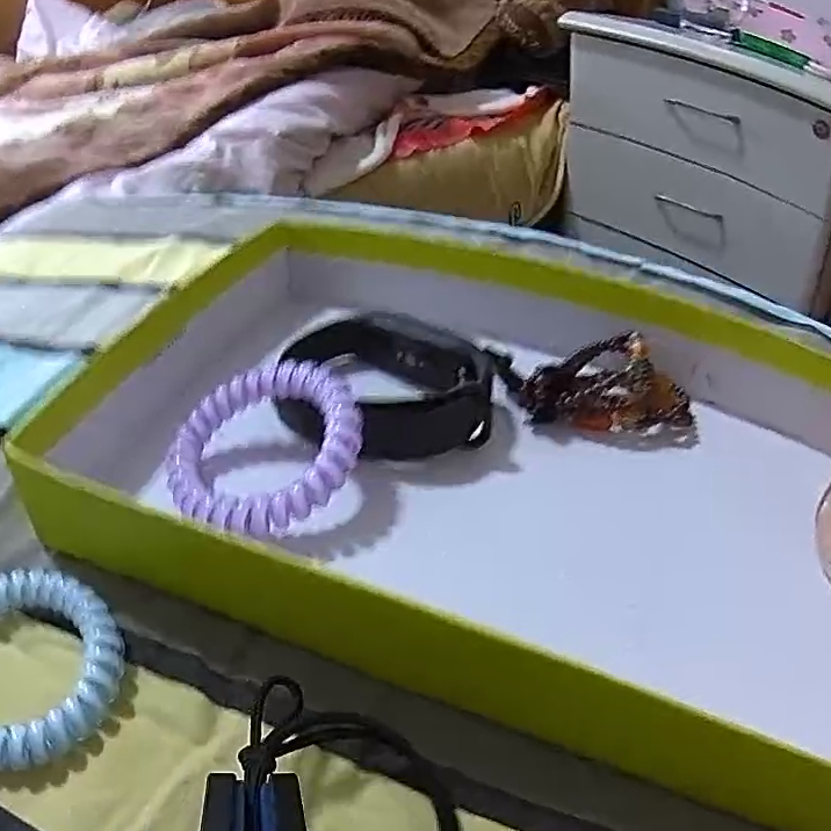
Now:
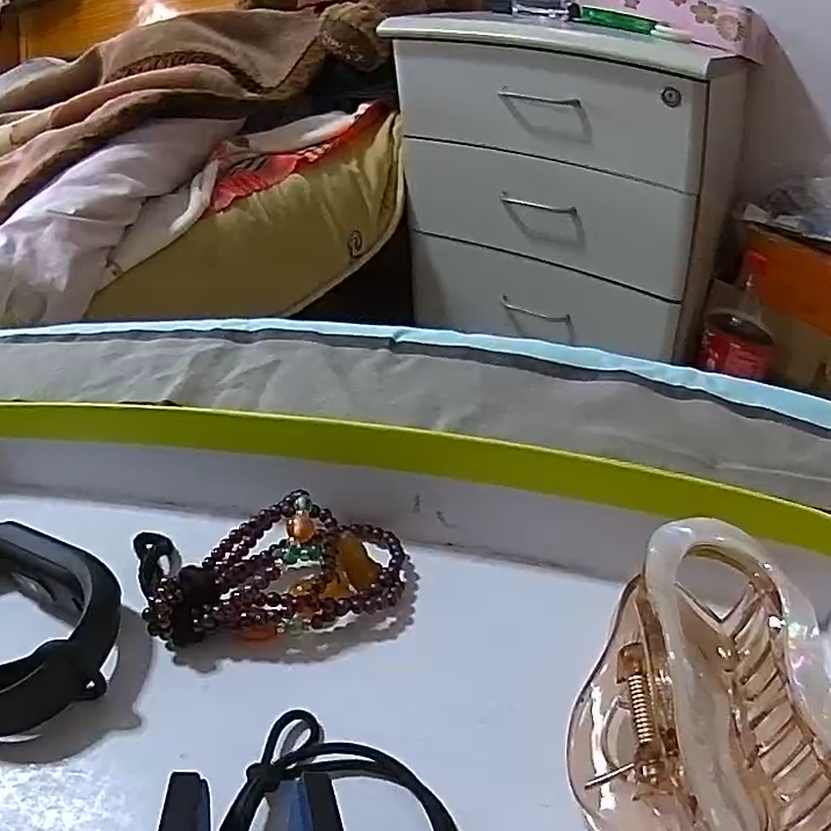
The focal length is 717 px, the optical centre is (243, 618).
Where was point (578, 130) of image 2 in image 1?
[734, 145]
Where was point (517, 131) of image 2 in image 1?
[677, 136]
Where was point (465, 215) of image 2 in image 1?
[619, 205]
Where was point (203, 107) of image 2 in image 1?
[390, 63]
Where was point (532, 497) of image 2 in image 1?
[777, 374]
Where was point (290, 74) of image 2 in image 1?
[468, 48]
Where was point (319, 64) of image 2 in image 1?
[495, 43]
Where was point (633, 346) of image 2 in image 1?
hidden
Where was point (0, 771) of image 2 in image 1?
[395, 489]
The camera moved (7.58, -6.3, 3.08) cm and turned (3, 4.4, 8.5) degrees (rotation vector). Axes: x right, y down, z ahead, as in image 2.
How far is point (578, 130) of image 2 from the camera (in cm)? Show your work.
In image 1: (734, 145)
Lens distortion: too large to triangulate
Estimated depth ≈ 58.6 cm
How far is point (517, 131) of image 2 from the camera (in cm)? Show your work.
In image 1: (677, 136)
Lens distortion: too large to triangulate
Estimated depth ≈ 63.6 cm
